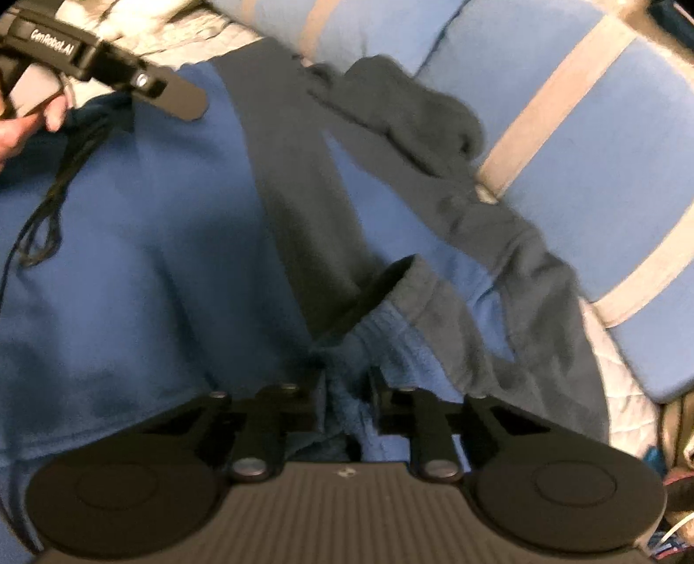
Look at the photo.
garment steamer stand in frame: No.
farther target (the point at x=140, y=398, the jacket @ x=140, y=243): jacket @ x=140, y=243
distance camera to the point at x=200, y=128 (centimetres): 25.7
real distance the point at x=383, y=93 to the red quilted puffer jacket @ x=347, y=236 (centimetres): Red quilted puffer jacket not found.
